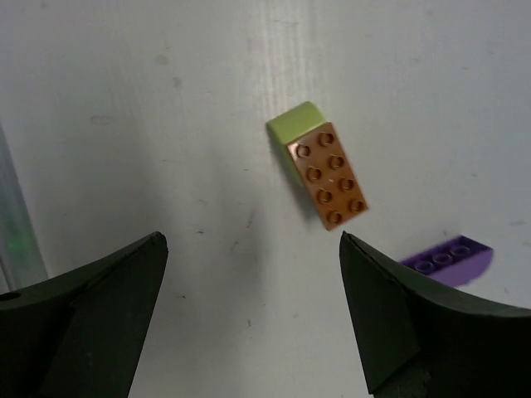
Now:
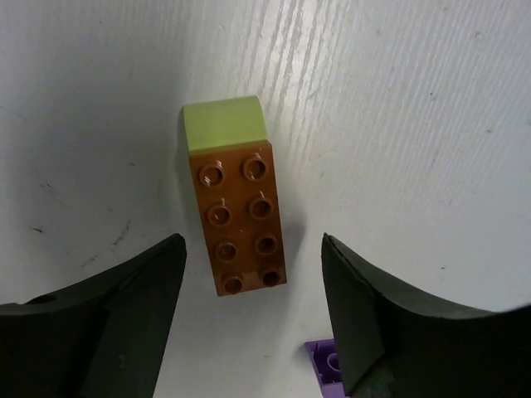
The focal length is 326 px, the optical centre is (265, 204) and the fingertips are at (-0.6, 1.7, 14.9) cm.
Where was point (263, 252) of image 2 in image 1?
[348, 190]
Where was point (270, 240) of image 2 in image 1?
[349, 181]
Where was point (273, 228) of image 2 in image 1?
[348, 173]
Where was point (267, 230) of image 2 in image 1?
[345, 175]
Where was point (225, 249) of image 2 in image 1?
[324, 195]
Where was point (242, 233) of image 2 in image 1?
[331, 181]
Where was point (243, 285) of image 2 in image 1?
[343, 216]
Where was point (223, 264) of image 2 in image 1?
[326, 206]
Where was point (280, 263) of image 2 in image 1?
[360, 195]
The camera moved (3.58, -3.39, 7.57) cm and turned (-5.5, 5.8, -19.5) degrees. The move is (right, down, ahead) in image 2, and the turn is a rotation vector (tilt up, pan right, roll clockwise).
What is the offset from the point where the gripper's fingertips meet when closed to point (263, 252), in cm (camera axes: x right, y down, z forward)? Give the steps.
Match in image 1: (348, 190)
Lens distortion: small
Corrected for the turn = (348, 190) rotated by (5.5, -5.8, 19.5) degrees = (320, 182)
Parallax in y = 182 - 252 = -70 px
Pixels from centre = 182 - 204 = -22 px
Depth = (focal length · move down - pixels from centre · move ahead) / parallax = (326 · (-3.39) - (-22) · 7.57) / (-70) = (-1105.14 - (-166.54)) / (-70) = -938.6 / (-70) = 13.4 cm
Right of the camera = (x - centre x) · depth / focal length = (263 - 265) · 13.4 / 326 = -0.1 cm
Down from the camera = (y - centre y) · depth / focal length = (252 - 204) · 13.4 / 326 = 2.0 cm
Offset = (right, down, depth) - fingertips = (-0.1, 2.0, 13.4) - (-0.6, 1.7, 14.9) = (0.5, 0.3, -1.5) cm
Would the fingertips close on that exact spot? yes
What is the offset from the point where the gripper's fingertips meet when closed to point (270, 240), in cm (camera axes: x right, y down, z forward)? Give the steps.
Match in image 1: (349, 181)
Lens distortion: small
Corrected for the turn = (349, 181) rotated by (5.5, -5.8, 19.5) degrees = (324, 174)
Parallax in y = 174 - 240 = -66 px
Pixels from centre = 174 - 204 = -30 px
Depth = (focal length · move down - pixels from centre · move ahead) / parallax = (326 · (-3.39) - (-30) · 7.57) / (-66) = (-1105.14 - (-227.1)) / (-66) = -878.04 / (-66) = 13.3 cm
Right of the camera = (x - centre x) · depth / focal length = (270 - 265) · 13.3 / 326 = 0.2 cm
Down from the camera = (y - centre y) · depth / focal length = (240 - 204) · 13.3 / 326 = 1.5 cm
Offset = (right, down, depth) - fingertips = (0.2, 1.5, 13.3) - (-0.6, 1.7, 14.9) = (0.8, -0.2, -1.6) cm
Would the fingertips close on that exact spot? maybe
